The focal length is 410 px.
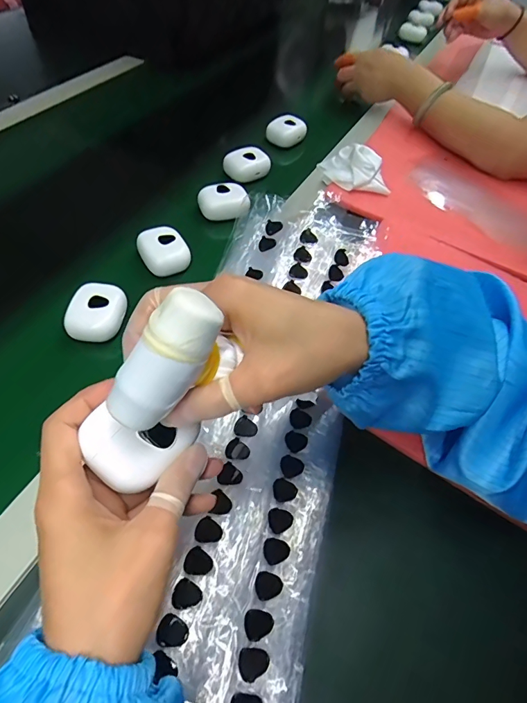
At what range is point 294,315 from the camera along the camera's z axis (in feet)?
0.62

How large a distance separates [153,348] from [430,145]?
1.936 feet

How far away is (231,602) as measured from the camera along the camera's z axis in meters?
0.25

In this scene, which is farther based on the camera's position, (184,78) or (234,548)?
(184,78)

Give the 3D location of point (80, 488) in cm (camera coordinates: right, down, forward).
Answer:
(-7.8, 5.9, 17.7)

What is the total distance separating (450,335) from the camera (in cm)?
23.7

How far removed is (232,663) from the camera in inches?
9.31

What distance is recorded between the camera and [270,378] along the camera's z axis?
7.22 inches

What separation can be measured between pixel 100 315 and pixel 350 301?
0.802 feet

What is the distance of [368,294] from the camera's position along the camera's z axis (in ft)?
0.70

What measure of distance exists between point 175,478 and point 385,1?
6.551ft

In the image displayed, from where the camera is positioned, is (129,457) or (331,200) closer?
(129,457)

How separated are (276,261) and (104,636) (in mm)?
311

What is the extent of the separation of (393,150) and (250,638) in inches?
23.90

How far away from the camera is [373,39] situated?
1.69m

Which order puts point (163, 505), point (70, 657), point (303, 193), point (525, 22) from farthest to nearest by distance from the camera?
point (525, 22)
point (303, 193)
point (163, 505)
point (70, 657)

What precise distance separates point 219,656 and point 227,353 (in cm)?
18.1

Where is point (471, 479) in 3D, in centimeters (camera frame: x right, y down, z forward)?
(13.5, 8.3, 26.7)

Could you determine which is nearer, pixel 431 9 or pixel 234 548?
pixel 234 548

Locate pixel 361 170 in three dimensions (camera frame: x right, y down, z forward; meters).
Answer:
(0.121, -0.223, 0.506)

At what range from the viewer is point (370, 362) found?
200 millimetres

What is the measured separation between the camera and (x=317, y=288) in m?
0.39

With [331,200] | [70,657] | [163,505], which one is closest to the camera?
[70,657]
